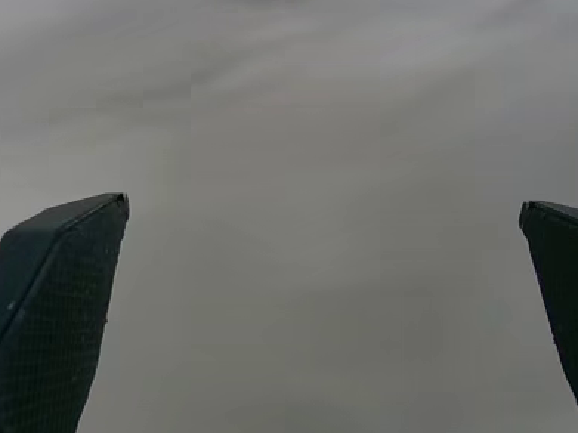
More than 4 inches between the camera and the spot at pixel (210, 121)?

Yep

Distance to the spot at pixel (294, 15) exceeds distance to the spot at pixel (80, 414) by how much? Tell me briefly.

It's 6.9 inches deeper.

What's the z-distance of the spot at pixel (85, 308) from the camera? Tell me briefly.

3.1 inches, roughly.

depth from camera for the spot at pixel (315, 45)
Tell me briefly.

The depth is 9.4 inches.

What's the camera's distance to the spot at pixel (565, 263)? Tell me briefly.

3.5 inches.

